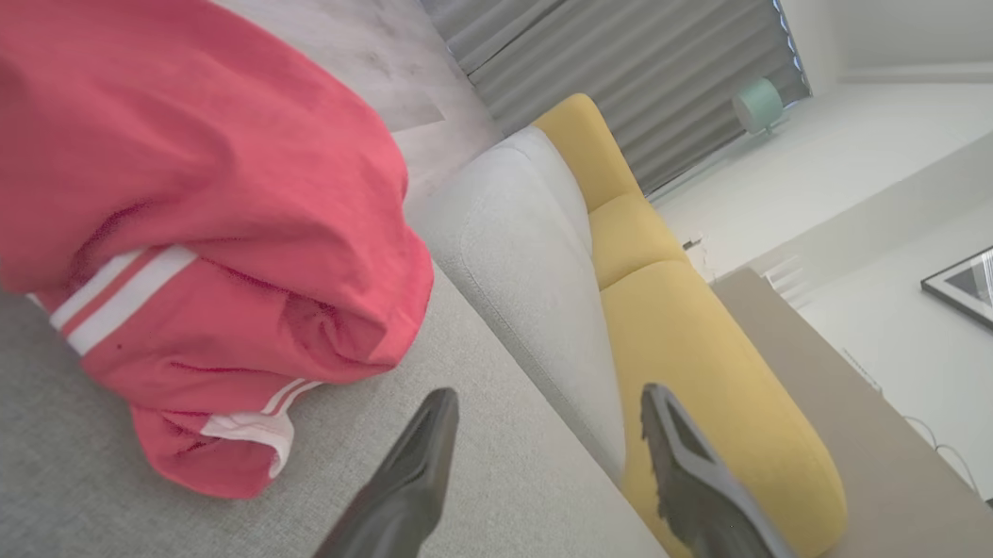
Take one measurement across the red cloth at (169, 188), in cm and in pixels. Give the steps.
Actual size ≈ 15.4 cm
Edge pixels: (37, 300), (316, 66)
Apparent size = √((316 − 37)² + (300 − 66)²) = 364 px
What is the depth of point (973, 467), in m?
1.063
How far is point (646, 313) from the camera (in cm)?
135.8
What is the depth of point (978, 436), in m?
1.110
